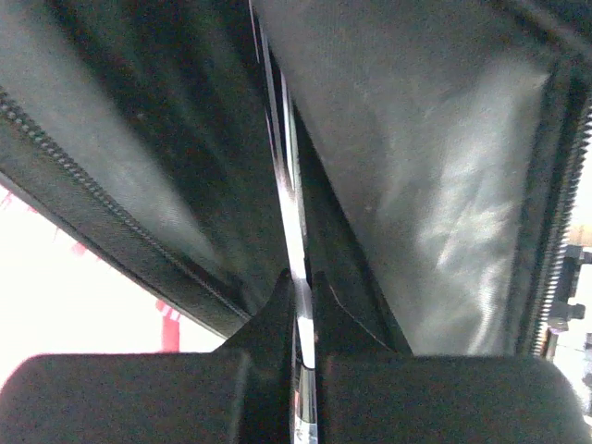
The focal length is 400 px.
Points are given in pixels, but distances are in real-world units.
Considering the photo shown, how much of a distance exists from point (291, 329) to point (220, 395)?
0.059m

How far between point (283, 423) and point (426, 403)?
0.101 feet

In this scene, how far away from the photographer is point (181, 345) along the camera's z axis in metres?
0.188

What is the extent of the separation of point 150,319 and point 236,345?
10.7 centimetres

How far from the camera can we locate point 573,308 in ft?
1.055

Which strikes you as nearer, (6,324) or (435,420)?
(435,420)

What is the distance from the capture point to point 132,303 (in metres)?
0.165

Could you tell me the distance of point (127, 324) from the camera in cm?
16.5

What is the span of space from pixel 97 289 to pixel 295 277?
7.9cm

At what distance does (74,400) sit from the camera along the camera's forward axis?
0.032 metres

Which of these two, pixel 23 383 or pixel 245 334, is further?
pixel 245 334

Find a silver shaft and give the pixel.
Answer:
[289,203]

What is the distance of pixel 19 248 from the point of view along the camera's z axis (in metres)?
0.129

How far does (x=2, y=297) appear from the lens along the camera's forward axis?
126 mm

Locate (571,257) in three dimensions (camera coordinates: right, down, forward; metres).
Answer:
(0.238, 0.031, 0.331)

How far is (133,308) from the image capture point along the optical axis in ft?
0.545

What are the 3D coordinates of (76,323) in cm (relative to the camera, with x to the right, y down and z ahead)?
(-8.0, 3.7, 14.8)

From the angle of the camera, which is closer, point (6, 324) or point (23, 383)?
point (23, 383)
